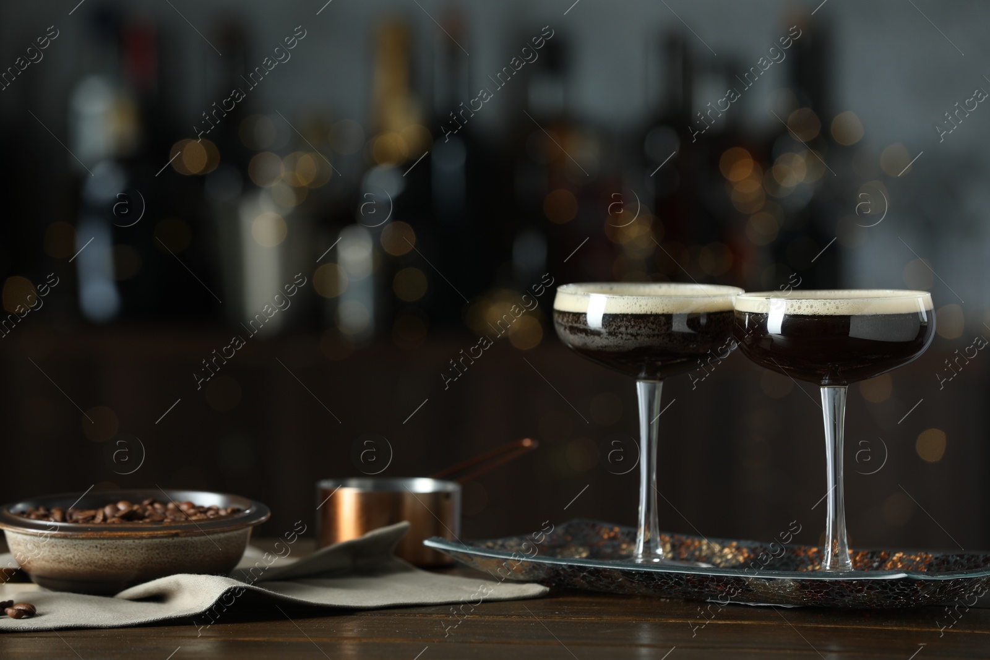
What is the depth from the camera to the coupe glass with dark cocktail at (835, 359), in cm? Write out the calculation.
Opposite edges: (833, 290), (833, 570)
Physical span across the line of sight ≈ 15.2 cm
Apparent span = 570 - 290 = 280 px
Focal length ≈ 2600 px
Depth = focal length × physical span / apparent span = 2600 × 15.2 / 280 = 141.1 cm
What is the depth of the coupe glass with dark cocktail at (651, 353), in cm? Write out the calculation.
Opposite edges: (648, 282), (648, 560)
Physical span across the line of sight ≈ 15.7 cm
Apparent span = 560 - 282 = 278 px
Depth = focal length × physical span / apparent span = 2600 × 15.7 / 278 = 146.8 cm
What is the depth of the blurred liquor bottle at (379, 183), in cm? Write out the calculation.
Opposite edges: (408, 24), (352, 341)
Physical span across the line of sight ≈ 25.3 cm
Apparent span = √((408 - 352)² + (341 - 24)²) = 322 px
Depth = focal length × physical span / apparent span = 2600 × 25.3 / 322 = 204.3 cm
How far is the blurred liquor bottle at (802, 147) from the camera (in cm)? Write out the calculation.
Opposite edges: (795, 18), (808, 288)
Physical span across the line of sight ≈ 21.3 cm
Apparent span = √((808 - 795)² + (288 - 18)²) = 270 px
Depth = focal length × physical span / apparent span = 2600 × 21.3 / 270 = 205.1 cm
